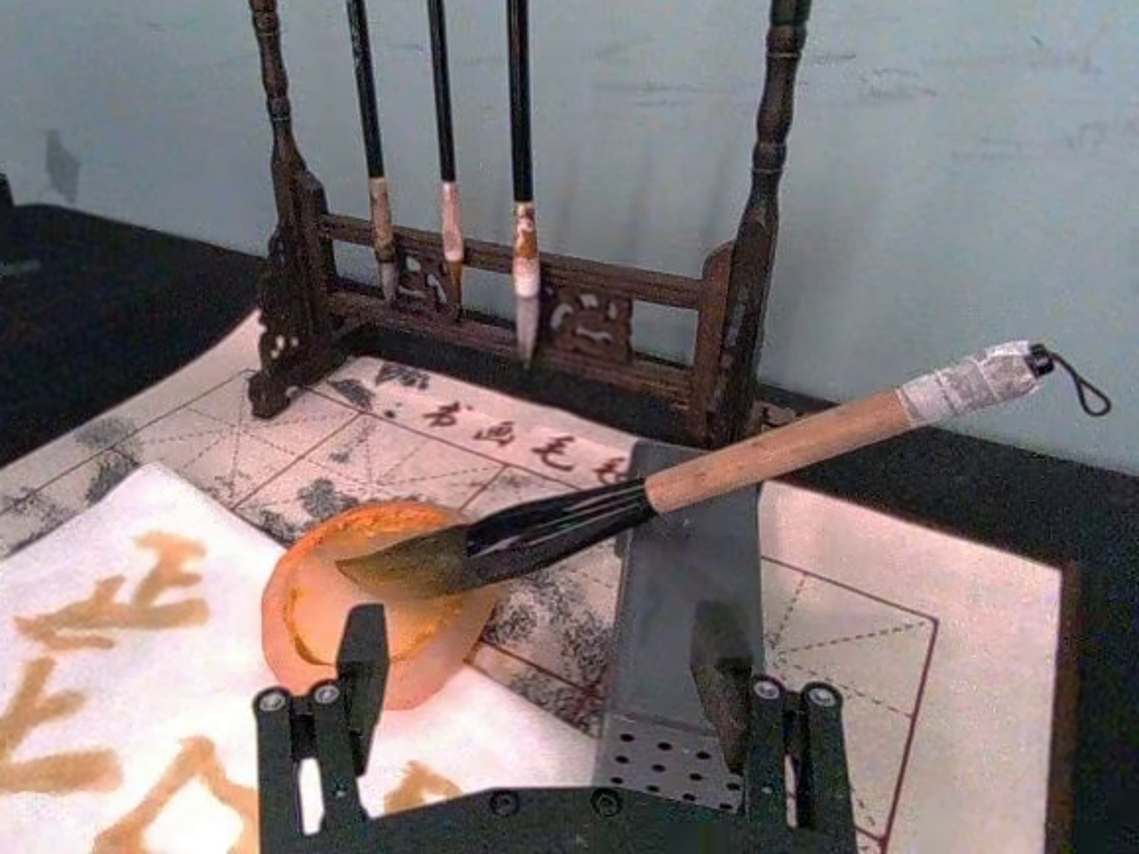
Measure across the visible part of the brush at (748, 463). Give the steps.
Actual span ≈ 24.1 cm
Edge pixels: (365, 590), (1053, 363)
Span in pixels = √((1053 − 365)² + (590 − 363)²) = 724 px
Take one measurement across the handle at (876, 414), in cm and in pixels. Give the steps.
Actual span ≈ 11.1 cm
Edge pixels: (648, 491), (1031, 363)
Span in pixels = √((1031 − 648)² + (491 − 363)²) = 404 px
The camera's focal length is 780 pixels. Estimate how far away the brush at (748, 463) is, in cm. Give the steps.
Depth = focal length × actual span / span in pixels = 780 × 24.1 / 724 = 26.0 cm
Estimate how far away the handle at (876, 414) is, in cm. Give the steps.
Depth = focal length × actual span / span in pixels = 780 × 11.1 / 404 = 21.4 cm
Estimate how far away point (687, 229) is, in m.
0.447
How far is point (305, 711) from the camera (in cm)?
14.1
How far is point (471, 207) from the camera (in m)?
0.528
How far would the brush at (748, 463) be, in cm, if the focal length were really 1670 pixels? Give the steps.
Depth = focal length × actual span / span in pixels = 1670 × 24.1 / 724 = 55.6 cm
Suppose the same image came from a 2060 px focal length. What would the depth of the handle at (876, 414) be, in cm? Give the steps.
Depth = focal length × actual span / span in pixels = 2060 × 11.1 / 404 = 56.6 cm
